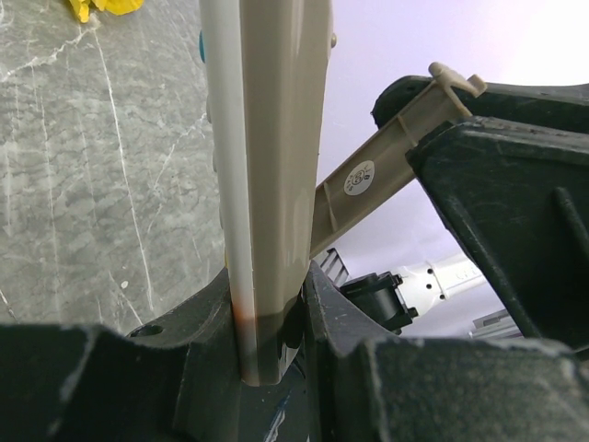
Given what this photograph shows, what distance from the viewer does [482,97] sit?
3.79 inches

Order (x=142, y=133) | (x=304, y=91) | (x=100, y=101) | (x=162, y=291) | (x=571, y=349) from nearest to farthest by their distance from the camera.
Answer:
(x=304, y=91)
(x=571, y=349)
(x=162, y=291)
(x=100, y=101)
(x=142, y=133)

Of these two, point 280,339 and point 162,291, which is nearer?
point 280,339

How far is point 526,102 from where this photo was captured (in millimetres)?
99

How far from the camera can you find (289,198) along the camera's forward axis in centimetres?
8.6

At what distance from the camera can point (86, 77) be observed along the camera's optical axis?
364 millimetres

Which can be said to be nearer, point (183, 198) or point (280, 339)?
point (280, 339)

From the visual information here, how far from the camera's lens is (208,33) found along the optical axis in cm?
6.4

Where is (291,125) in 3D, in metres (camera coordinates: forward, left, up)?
(0.076, 0.000, 0.021)

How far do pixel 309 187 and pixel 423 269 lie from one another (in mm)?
422

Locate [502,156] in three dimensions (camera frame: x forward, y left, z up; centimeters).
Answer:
(7.6, -4.5, 1.4)

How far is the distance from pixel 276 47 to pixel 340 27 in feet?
2.462

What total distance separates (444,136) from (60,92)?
1.198 feet

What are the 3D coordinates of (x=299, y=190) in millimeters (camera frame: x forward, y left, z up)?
(89, -2, 8)

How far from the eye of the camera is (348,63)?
28.60 inches

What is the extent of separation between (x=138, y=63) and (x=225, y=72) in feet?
1.535

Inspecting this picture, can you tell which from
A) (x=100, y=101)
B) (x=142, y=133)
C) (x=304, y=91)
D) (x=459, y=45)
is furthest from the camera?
(x=459, y=45)

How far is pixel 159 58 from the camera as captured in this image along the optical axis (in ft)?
1.683

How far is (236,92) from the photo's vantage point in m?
0.069

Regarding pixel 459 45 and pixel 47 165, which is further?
pixel 459 45

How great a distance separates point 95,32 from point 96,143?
6.57 inches

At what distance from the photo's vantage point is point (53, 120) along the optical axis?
306 mm

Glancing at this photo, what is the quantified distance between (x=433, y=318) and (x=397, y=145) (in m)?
0.793
